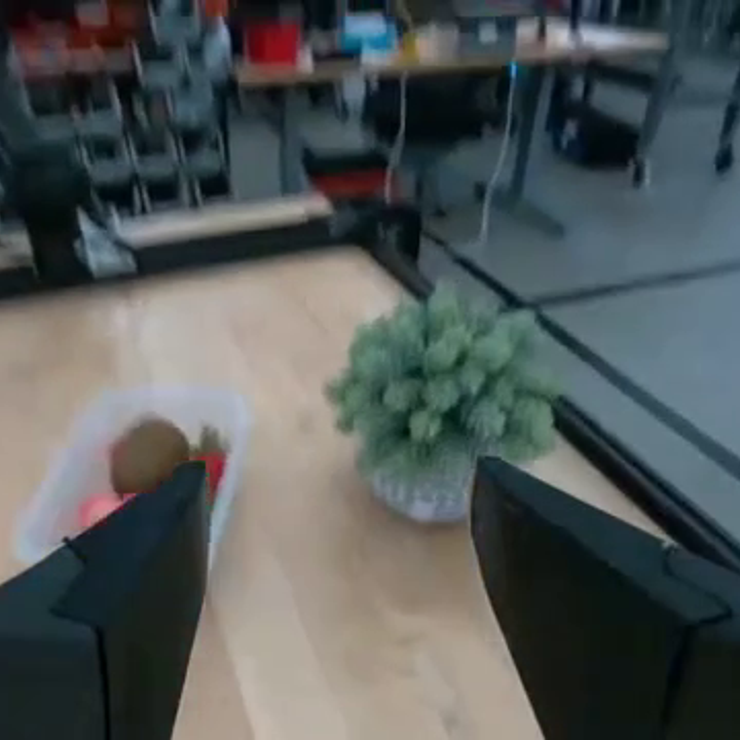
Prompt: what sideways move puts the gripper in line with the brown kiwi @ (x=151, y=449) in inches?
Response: left by 3.8

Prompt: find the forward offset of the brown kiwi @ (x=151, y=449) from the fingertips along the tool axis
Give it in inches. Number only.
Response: 12.5

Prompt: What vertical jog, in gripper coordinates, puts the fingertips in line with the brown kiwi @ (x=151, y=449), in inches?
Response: down by 6.1

